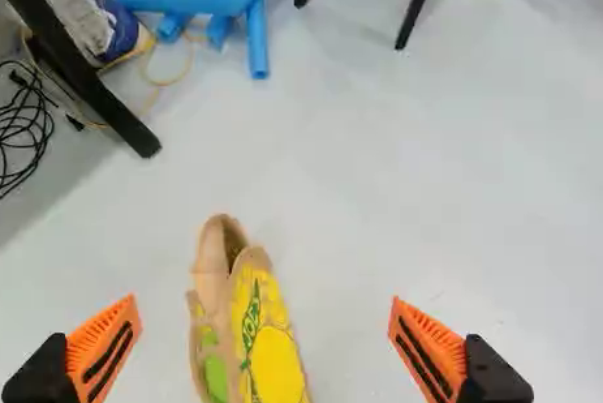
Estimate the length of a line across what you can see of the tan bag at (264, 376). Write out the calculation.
Real span ≈ 23.0 cm
Edges: (193, 379), (304, 375)
Span in pixels = √((304 − 193)² + (379 − 375)²) = 111 px
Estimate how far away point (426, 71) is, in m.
0.932
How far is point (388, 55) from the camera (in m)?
0.949
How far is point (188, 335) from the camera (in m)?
0.739
